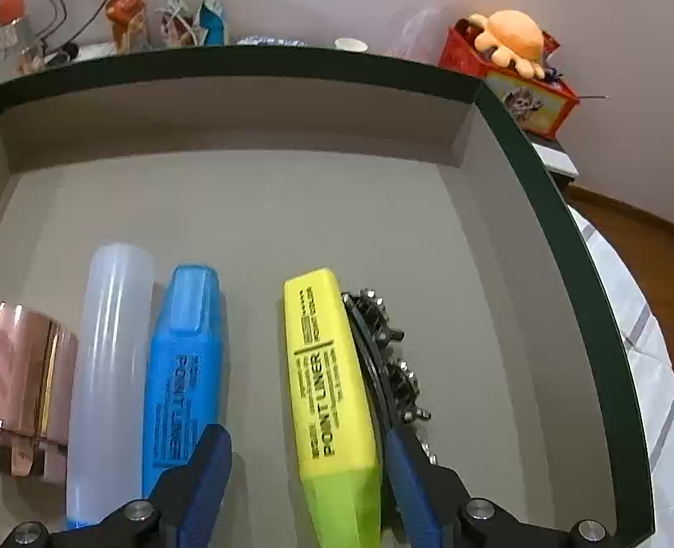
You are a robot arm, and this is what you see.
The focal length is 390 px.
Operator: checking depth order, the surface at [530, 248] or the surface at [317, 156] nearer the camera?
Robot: the surface at [530, 248]
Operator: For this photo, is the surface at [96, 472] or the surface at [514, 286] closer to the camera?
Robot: the surface at [96, 472]
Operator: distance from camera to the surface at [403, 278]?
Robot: 17.5 cm
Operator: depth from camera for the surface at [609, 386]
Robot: 11.4 cm
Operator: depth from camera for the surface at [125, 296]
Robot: 12.2 cm
